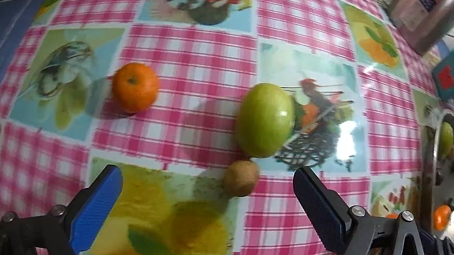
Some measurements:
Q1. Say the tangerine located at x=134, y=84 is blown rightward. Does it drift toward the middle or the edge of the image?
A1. the middle

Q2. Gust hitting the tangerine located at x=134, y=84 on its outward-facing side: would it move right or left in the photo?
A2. right

